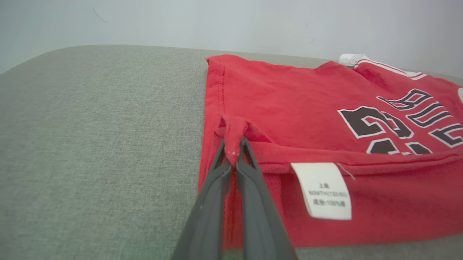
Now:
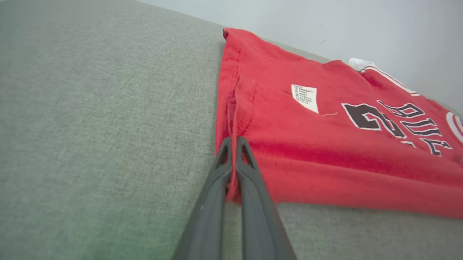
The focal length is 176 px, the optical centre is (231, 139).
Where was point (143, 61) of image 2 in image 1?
[129, 114]
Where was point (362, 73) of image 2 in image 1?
[356, 68]
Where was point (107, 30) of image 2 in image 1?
[94, 87]
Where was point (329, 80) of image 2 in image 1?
[322, 87]
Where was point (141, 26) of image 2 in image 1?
[126, 74]
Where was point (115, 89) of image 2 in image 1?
[104, 151]
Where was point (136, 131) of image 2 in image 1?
[127, 194]
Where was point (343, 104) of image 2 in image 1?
[340, 111]
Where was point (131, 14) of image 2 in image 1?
[116, 62]
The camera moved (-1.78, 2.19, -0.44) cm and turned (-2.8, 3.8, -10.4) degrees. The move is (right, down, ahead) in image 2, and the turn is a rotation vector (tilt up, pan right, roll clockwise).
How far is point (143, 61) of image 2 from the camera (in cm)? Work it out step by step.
In image 1: (129, 114)
Lens distortion: small
With the camera's turn undone = (129, 114) rotated by (2.8, -3.8, 10.4) degrees = (119, 84)
Shift in x = 119 - 143 = -24 px
Pixels from centre = 119 - 231 = -112 px
Depth = (focal length · move right - pixels from centre · move ahead) / shift = (176 · (-1.78) - (-112) · (-0.44)) / (-24) = (-313.28 - 49.28) / (-24) = -362.56 / (-24) = 15.1 cm
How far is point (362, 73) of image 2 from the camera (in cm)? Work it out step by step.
In image 1: (356, 68)
Lens distortion: too large to triangulate
Estimated depth ≈ 28.1 cm
